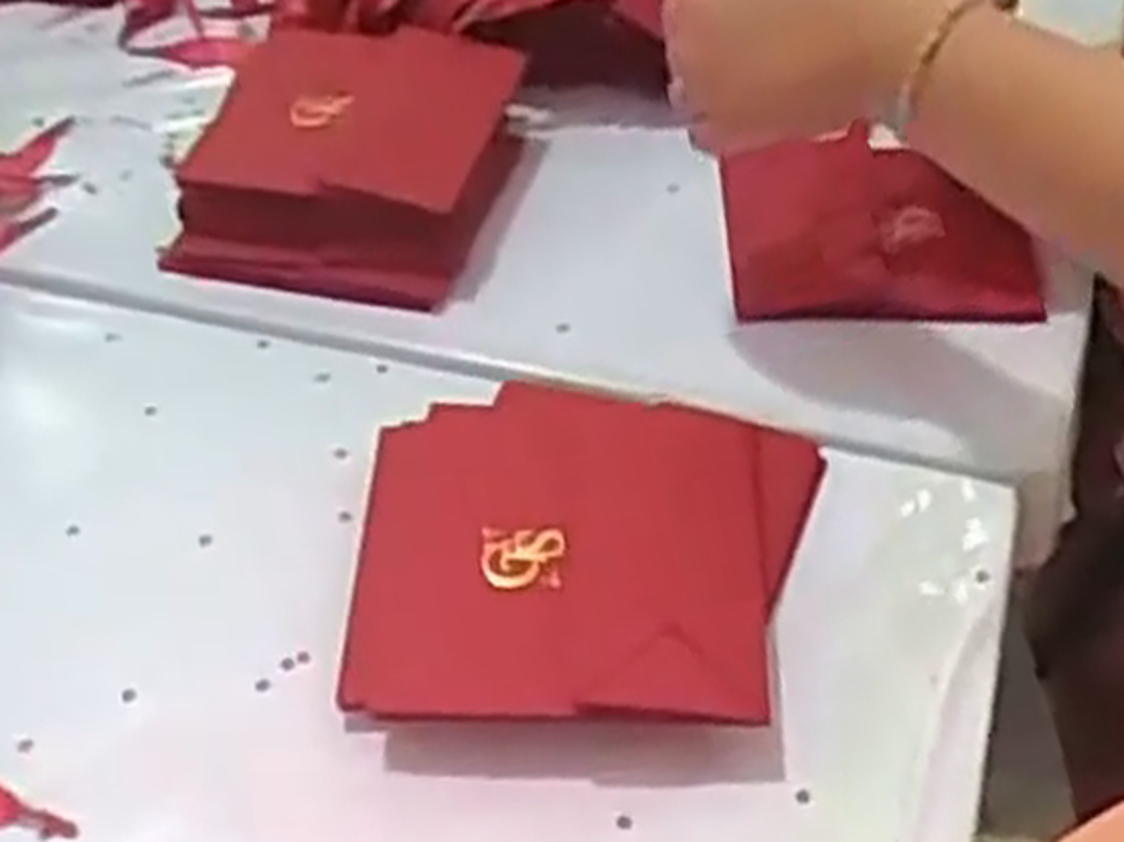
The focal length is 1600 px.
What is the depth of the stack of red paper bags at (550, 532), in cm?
61.1
